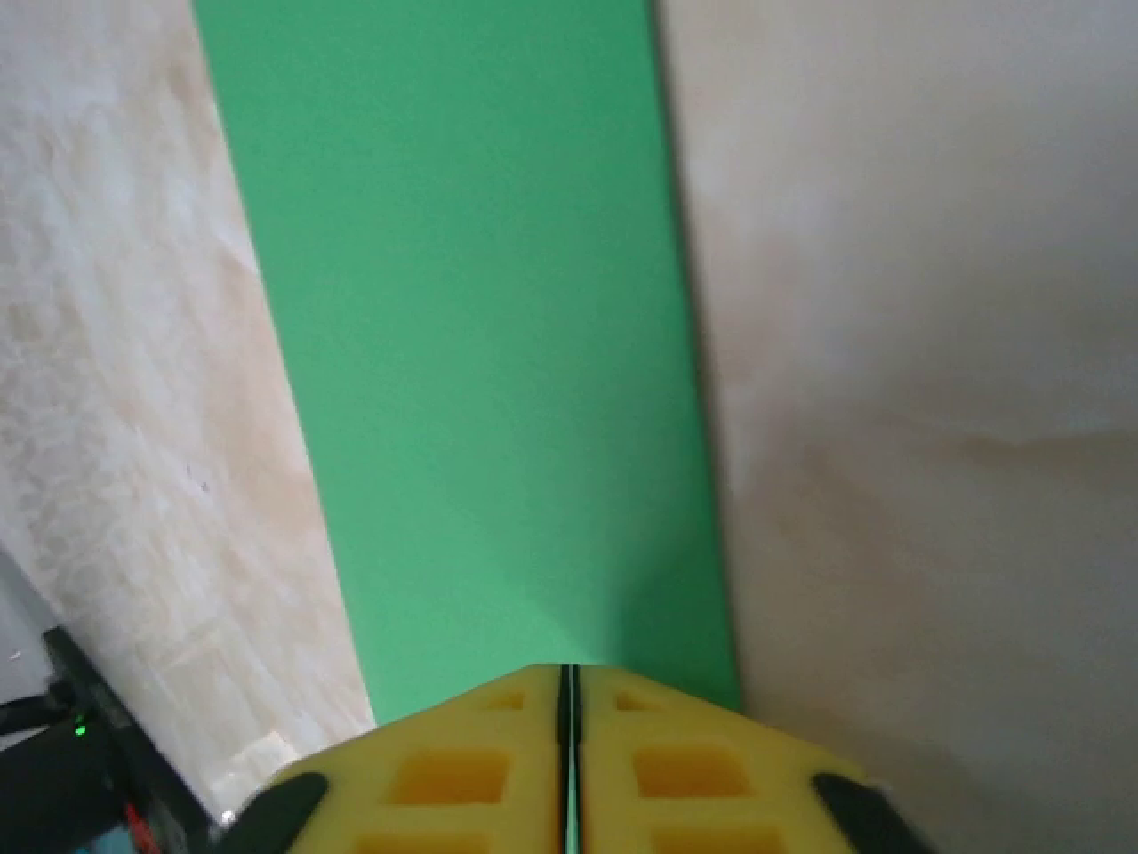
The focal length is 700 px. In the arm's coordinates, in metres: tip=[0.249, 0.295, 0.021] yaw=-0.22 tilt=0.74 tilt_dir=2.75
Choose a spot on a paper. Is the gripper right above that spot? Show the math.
Paper: pixel (472, 358)
Spot straight below the gripper: (615, 667)
Gap right in the picture ~ -0.027 m
Gap up in the picture ~ 0.041 m
Picture right, in the arm's axes = (cos(yaw), sin(yaw)) = (cos(-0.22), sin(-0.22)) = (0.976, -0.218)
Picture up, in the arm's axes = (-sin(yaw), cos(yaw)) = (0.218, 0.976)
Move = gap right * picture right + gap up * picture up = -0.027 * (0.976, -0.218) + 0.041 * (0.218, 0.976) = (-0.017, 0.046) m
Goal = tip + move = (0.249, 0.295) + (-0.017, 0.046) = (0.232, 0.341) m
Length of the move = sqrt((-0.017)**2 + 0.046**2) = 0.049 m
Lined up (within 0.02 m)? 0.049 >= 0.02, so no
